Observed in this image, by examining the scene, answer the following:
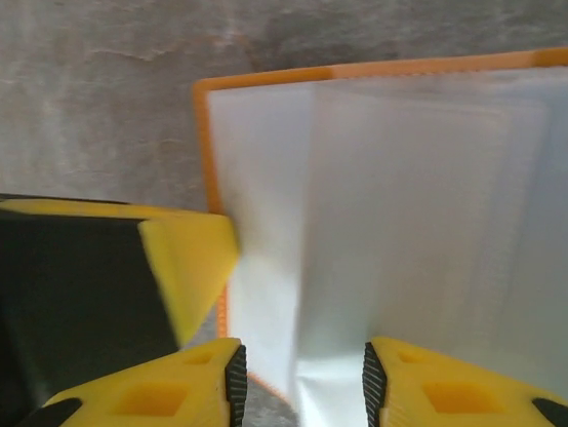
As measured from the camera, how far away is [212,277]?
0.12 meters

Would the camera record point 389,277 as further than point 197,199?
No

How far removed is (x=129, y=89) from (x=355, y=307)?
127mm

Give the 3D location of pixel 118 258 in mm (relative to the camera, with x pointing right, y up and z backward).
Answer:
(-39, -11, -97)

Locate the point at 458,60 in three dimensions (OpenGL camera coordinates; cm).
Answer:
(3.6, 3.2, -8.0)

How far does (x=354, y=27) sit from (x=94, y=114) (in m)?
0.14

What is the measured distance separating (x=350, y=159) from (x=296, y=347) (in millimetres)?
63

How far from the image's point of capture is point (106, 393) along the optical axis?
0.07 metres

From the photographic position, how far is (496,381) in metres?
0.07

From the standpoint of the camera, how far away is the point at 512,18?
0.239 feet

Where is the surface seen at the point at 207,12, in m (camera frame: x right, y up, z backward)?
(-0.024, 0.063, -0.126)

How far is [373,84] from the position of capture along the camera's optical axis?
0.300 ft

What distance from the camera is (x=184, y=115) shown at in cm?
14.6

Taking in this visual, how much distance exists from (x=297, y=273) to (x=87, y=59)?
5.60 inches

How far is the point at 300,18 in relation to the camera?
10.4cm

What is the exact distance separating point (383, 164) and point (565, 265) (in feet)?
0.13

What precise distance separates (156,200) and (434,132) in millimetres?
125

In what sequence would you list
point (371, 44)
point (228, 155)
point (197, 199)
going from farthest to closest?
point (197, 199) → point (228, 155) → point (371, 44)

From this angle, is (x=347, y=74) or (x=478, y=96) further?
(x=347, y=74)

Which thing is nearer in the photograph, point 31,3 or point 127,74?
point 127,74

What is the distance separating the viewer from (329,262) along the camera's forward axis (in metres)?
0.11

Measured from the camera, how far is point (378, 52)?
0.302 feet

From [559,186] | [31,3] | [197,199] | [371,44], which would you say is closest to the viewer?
[559,186]
